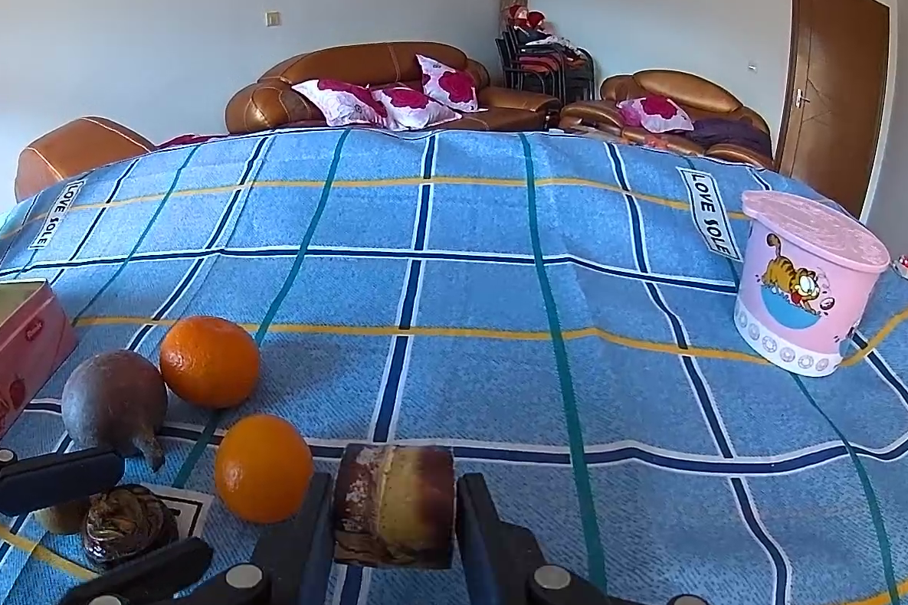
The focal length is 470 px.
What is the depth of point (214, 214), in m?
0.34
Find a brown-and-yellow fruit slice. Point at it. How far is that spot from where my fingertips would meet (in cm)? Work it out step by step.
Where the fingertips would meet: pixel (396, 494), depth: about 12.9 cm
Brown-and-yellow fruit slice: pixel (393, 512), depth: about 10.2 cm
Forward = object depth - fingertip depth = 10.2 - 12.9 = -2.7 cm
Right of the fingertips: about -0.1 cm
Down from the fingertips: about -0.3 cm
Distance = sqrt(forward^2 + right^2 + down^2) = sqrt((-2.7)^2 + (-0.1)^2 + (-0.3)^2) = 2.7 cm
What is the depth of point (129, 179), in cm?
39.1
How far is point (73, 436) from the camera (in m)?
0.16
